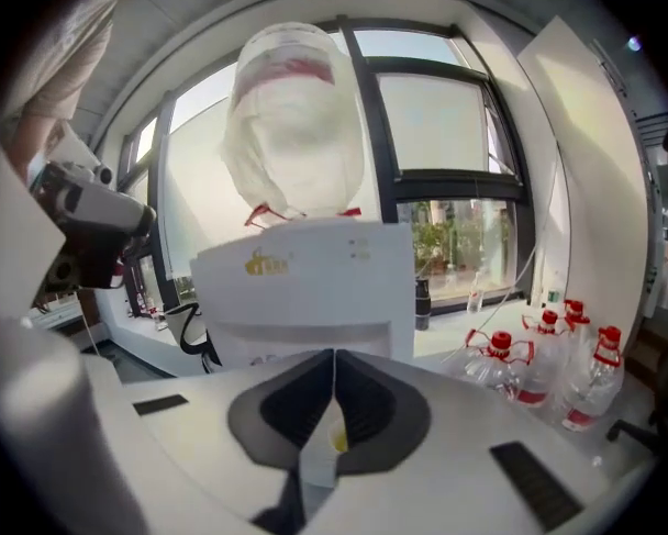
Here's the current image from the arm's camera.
Depth ordering question: the point at (242, 327) in front of the point at (279, 240) relative to the camera? No.
Depth ordering question: the point at (293, 333) in front of the point at (371, 182) relative to the camera? Yes.
Depth ordering question: the point at (312, 302) in front of the point at (392, 164) relative to the camera? Yes.
Any idea how far the point at (256, 258) is from the point at (279, 240)? Answer in a sentence. distance from the point at (256, 258) to the point at (279, 240) is roughly 3.5 cm
What's the range from the camera to the point at (256, 258)? Answer in a sentence. The photo places the point at (256, 258) at a depth of 16.8 cm.
